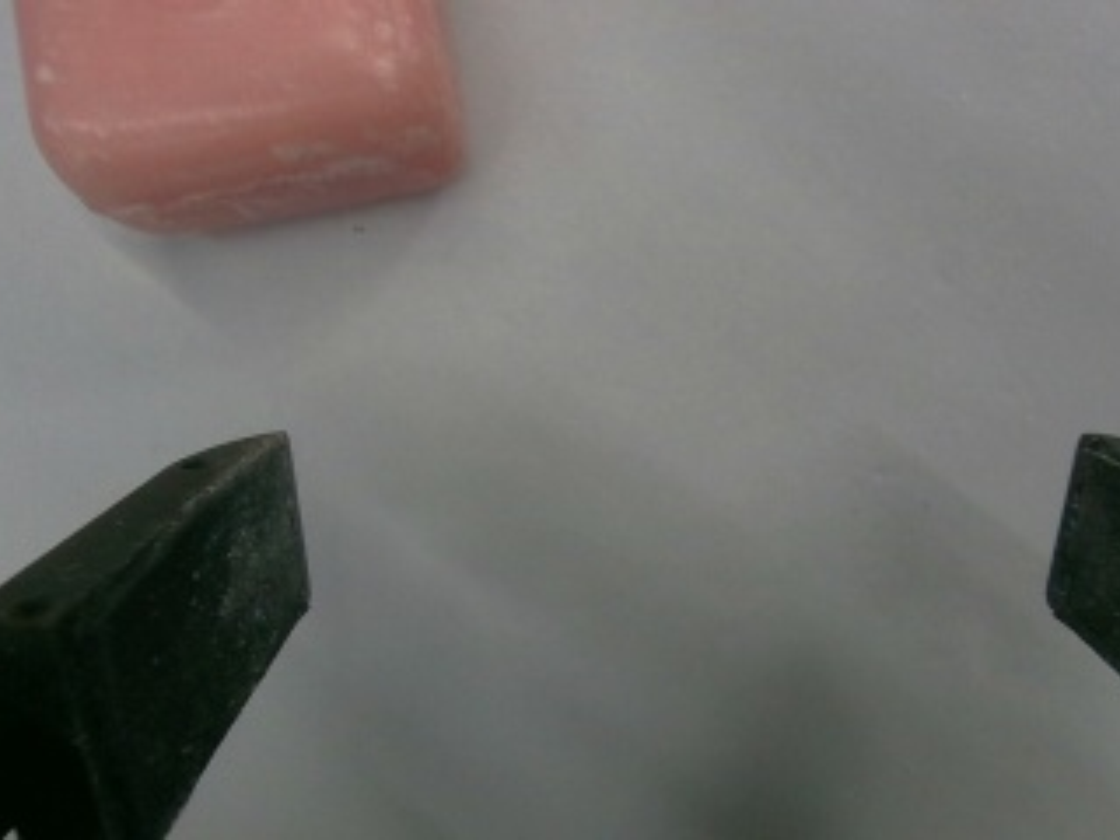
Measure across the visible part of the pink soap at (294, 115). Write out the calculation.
True size ≈ 5.2 cm
Edge pixels: (29, 115), (460, 115)
Size in the image = 460 - 29 = 431 px
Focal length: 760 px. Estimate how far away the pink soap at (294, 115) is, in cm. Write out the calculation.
Depth = focal length · true size / size in the image = 760 · 5.2 / 431 = 9.2 cm
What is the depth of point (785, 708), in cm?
11.1
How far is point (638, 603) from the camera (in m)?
0.112
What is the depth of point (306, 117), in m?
0.093
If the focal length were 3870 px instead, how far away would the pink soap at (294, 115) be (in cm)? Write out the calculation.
Depth = focal length · true size / size in the image = 3870 · 5.2 / 431 = 46.7 cm
